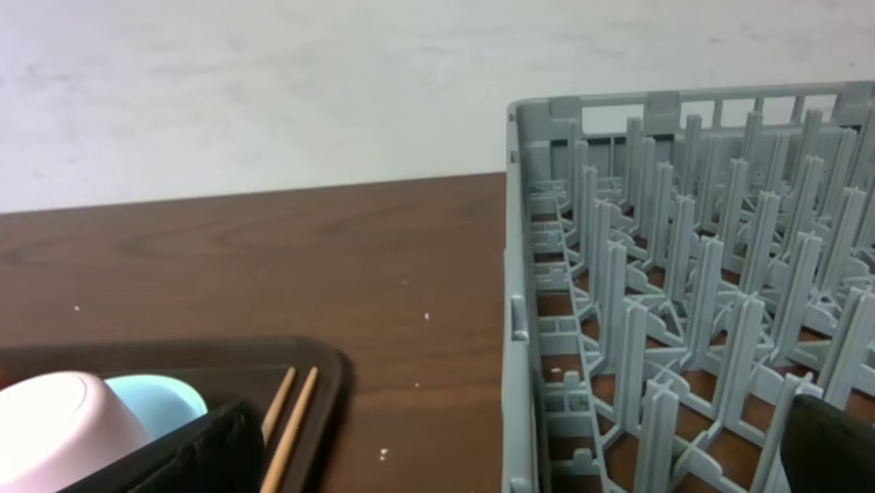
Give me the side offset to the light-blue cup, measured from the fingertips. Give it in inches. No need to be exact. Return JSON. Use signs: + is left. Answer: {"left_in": 7}
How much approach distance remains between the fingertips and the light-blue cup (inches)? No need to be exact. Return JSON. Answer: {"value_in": 6}
